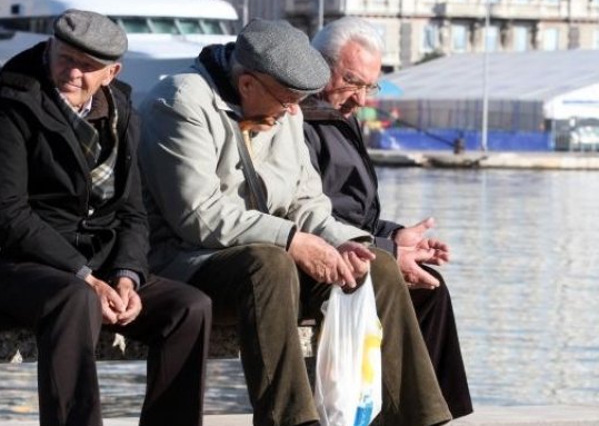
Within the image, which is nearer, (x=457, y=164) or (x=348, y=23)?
(x=348, y=23)

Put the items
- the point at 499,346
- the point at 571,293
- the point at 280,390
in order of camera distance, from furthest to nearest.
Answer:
the point at 571,293, the point at 499,346, the point at 280,390

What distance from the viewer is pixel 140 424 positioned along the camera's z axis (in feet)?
18.9

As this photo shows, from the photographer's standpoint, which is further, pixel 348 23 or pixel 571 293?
pixel 571 293

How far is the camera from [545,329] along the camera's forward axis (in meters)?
13.9

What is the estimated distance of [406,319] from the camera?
5917mm

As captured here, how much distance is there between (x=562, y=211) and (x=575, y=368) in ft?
70.3

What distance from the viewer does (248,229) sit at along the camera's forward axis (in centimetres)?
585

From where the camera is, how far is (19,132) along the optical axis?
5.67 meters

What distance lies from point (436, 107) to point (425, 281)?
67830 millimetres

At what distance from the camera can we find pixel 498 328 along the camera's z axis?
13.9 meters

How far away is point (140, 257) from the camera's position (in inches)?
227

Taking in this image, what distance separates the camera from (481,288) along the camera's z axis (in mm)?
17268

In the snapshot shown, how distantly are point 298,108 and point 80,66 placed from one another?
64cm

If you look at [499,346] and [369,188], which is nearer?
[369,188]

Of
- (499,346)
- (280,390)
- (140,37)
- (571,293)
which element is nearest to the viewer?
(280,390)

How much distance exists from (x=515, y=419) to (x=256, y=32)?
206cm

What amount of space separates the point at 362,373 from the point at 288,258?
37cm

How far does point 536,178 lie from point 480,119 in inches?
790

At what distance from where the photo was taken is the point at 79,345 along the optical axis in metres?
5.46

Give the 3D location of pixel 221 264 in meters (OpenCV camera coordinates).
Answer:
(-0.19, 0.12, 5.76)

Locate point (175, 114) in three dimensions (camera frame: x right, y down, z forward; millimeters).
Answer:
(-311, -248, 5906)

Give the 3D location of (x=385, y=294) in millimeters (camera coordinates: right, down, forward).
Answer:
(213, 202, 5889)
